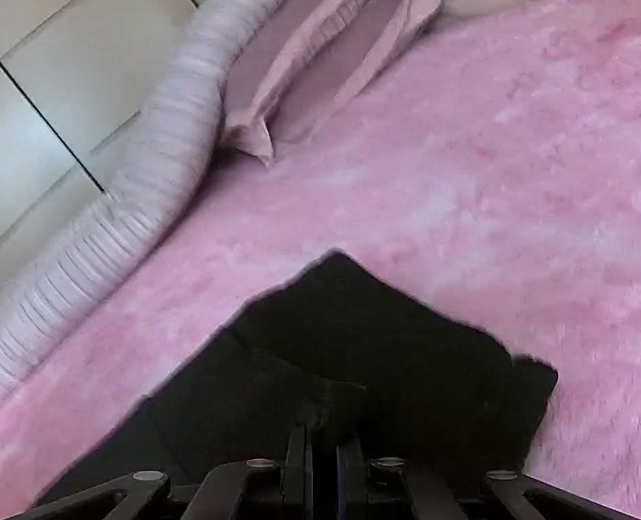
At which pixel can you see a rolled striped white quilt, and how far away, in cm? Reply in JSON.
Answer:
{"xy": [104, 224], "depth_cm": 78.1}

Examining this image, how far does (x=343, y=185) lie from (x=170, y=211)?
1.229 feet

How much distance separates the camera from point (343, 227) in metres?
0.44

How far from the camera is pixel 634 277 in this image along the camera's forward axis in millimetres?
187

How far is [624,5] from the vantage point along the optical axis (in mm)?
444

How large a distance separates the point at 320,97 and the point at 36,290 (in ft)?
1.81

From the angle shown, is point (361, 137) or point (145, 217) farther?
point (145, 217)

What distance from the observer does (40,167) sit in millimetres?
1970

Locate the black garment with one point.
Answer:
(359,348)

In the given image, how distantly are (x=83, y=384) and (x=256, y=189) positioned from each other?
359 mm

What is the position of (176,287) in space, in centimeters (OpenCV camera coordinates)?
(-17.4, 3.1, 60.5)

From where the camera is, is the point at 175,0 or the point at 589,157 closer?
the point at 589,157

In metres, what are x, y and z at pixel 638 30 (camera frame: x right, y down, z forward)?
(0.289, -0.222, 0.374)

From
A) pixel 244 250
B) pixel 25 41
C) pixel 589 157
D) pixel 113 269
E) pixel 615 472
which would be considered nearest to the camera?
pixel 615 472

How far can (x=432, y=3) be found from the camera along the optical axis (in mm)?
805

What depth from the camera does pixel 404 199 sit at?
0.40 m

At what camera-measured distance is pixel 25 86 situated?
1875 millimetres

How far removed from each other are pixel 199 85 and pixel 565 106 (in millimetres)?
595

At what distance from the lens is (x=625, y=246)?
204mm
